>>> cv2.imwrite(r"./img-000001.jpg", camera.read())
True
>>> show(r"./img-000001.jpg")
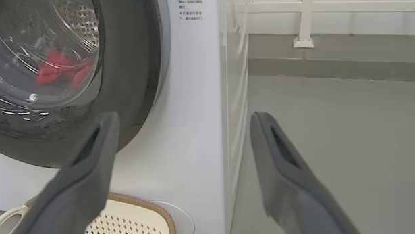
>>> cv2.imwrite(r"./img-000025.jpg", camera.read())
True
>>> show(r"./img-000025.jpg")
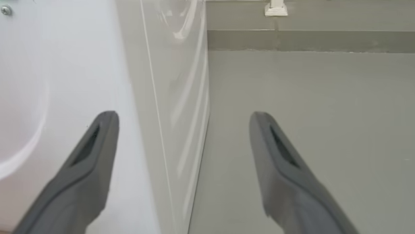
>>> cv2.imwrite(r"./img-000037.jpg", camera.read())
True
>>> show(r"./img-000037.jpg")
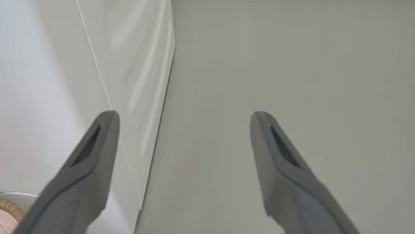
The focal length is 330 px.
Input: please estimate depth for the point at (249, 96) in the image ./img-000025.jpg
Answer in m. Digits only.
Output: 0.9
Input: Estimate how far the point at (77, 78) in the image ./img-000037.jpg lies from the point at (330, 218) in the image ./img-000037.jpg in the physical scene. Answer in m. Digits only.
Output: 0.2
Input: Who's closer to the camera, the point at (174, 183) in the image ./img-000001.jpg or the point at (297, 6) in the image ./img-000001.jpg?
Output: point at (174, 183) in the image ./img-000001.jpg
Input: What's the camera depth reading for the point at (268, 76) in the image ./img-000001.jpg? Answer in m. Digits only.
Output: 1.3
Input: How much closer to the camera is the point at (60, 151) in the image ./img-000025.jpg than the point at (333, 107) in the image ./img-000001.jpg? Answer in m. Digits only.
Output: 0.8
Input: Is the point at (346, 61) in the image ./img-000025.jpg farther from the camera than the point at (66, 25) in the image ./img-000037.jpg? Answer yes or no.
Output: yes
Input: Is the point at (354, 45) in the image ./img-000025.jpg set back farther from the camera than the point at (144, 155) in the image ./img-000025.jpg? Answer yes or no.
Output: yes
